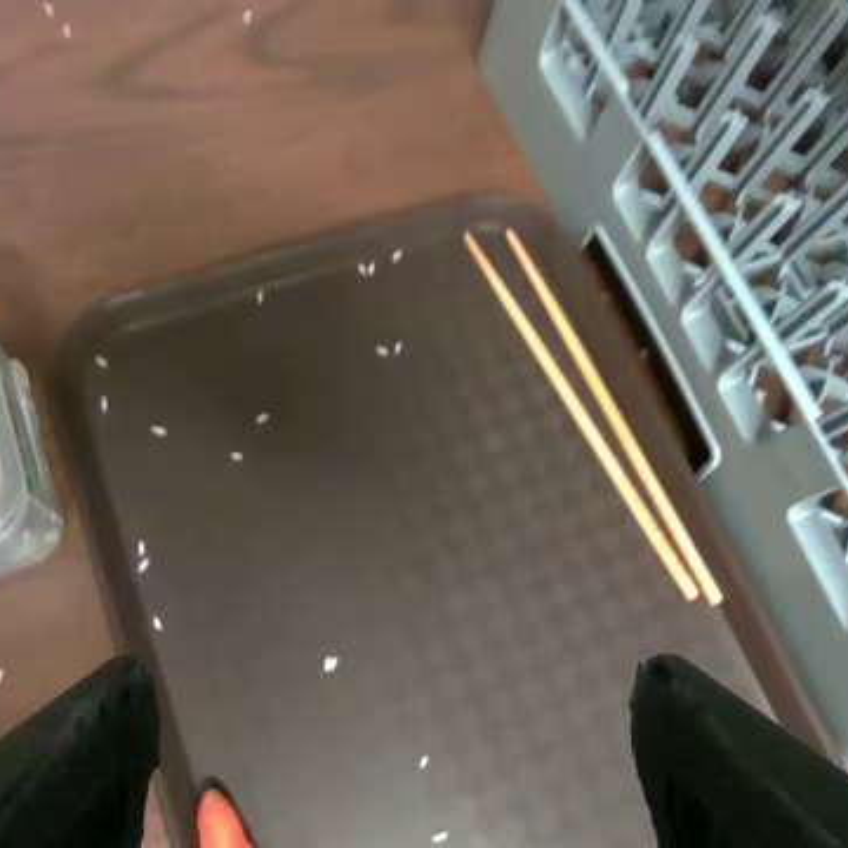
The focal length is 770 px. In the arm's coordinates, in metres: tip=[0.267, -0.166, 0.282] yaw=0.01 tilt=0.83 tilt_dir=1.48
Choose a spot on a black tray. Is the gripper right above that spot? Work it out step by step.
Black tray: at (411, 542)
Spot straight below the gripper: (327, 716)
Offset right in the image ~ 0.040 m
Offset up in the image ~ 0.084 m
Image right, in the arm's axes = (cos(yaw), sin(yaw)) = (cos(0.01), sin(0.01)) = (1.000, 0.010)
Image up, in the arm's axes = (-sin(yaw), cos(yaw)) = (-0.010, 1.000)
Move = offset right * image right + offset up * image up = 0.040 * (1.000, 0.010) + 0.084 * (-0.010, 1.000) = (0.039, 0.084) m
Goal = tip + move = (0.267, -0.166) + (0.039, 0.084) = (0.306, -0.082) m
Length of the move = sqrt(0.039**2 + 0.084**2) = 0.093 m
Lined up (within 0.02 m)? 0.093 >= 0.02, so no
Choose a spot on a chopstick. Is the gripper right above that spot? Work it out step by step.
Chopstick: at (615, 472)
Spot straight below the gripper: (327, 716)
Offset right in the image ~ 0.149 m
Offset up in the image ~ 0.124 m
Image right, in the arm's axes = (cos(yaw), sin(yaw)) = (cos(0.01), sin(0.01)) = (1.000, 0.010)
Image up, in the arm's axes = (-sin(yaw), cos(yaw)) = (-0.010, 1.000)
Move = offset right * image right + offset up * image up = 0.149 * (1.000, 0.010) + 0.124 * (-0.010, 1.000) = (0.148, 0.125) m
Goal = tip + move = (0.267, -0.166) + (0.148, 0.125) = (0.415, -0.041) m
Length of the move = sqrt(0.148**2 + 0.125**2) = 0.194 m
Lined up (within 0.02 m)? 0.194 >= 0.02, so no
